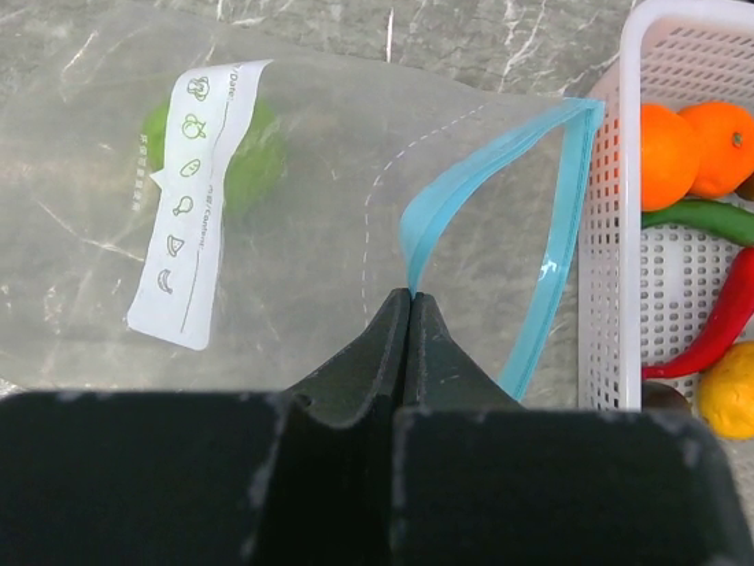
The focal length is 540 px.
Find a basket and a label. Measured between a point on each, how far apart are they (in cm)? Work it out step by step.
Basket: pixel (610, 182), depth ≈ 34.6 cm
Label: pixel (199, 202), depth ≈ 29.4 cm
Difference across the image ≈ 24.4 cm
Depth difference = 34.6 − 29.4 = 5.2 cm
Total distance = √(difference across the image² + depth difference²) = √(24.4² + 5.2²) = 24.9 cm
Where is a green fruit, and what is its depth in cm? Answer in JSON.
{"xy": [252, 158], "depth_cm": 33.5}
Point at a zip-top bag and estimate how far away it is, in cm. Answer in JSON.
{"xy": [344, 182], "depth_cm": 35.7}
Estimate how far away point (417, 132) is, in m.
0.375
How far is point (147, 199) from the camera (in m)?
0.315
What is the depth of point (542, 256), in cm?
40.7
